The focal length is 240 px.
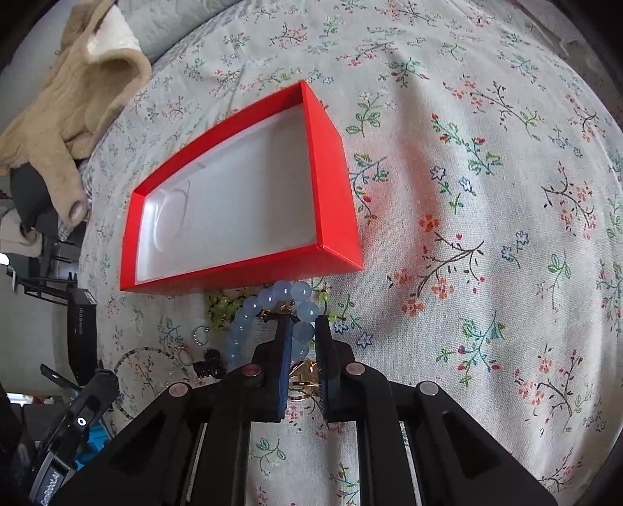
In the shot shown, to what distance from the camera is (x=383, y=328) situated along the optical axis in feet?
0.396

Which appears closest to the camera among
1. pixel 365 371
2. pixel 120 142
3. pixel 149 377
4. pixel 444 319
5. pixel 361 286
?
pixel 365 371

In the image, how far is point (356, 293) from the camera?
131mm

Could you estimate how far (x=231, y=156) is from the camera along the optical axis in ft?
0.449

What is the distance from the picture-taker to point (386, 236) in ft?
0.421

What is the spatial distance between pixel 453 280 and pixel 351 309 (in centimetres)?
5.9

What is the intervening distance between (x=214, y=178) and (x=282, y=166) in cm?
5.8

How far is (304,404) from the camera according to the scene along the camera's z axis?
0.427 ft

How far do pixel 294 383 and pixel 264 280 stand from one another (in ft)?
0.213

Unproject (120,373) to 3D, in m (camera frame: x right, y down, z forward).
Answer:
(-0.256, 0.154, 0.232)

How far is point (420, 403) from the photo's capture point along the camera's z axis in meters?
0.061

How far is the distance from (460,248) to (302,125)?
0.105m

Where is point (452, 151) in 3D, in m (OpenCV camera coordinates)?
(0.089, -0.067, 0.113)

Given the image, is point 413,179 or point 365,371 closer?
point 365,371

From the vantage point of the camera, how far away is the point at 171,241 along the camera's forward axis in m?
0.161

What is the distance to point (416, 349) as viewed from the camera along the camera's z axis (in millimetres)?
110

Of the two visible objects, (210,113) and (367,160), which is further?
(210,113)

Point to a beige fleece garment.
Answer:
[65,116]
